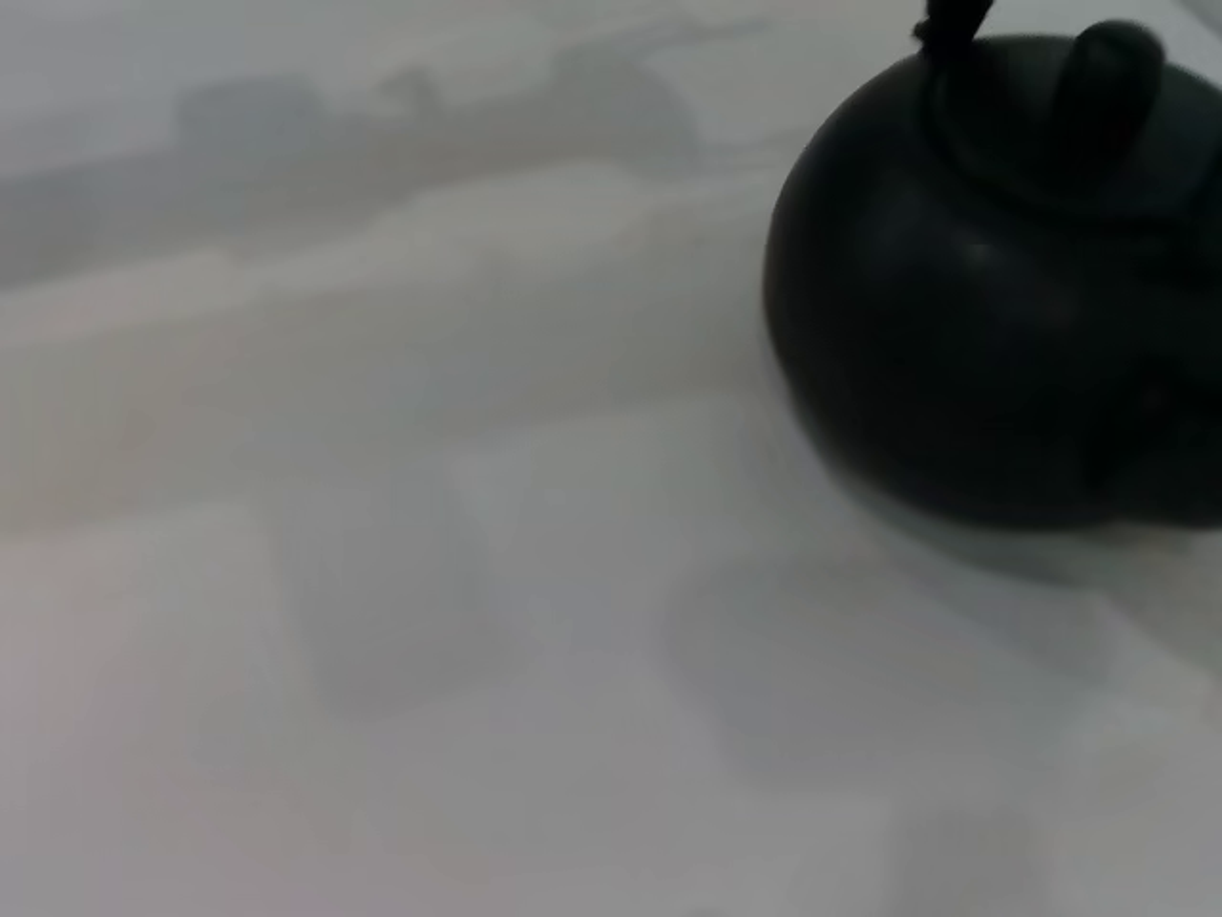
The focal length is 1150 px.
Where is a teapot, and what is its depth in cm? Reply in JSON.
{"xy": [974, 308], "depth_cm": 25.7}
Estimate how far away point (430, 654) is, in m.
0.27
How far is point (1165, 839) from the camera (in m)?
0.24
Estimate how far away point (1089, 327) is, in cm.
24.8
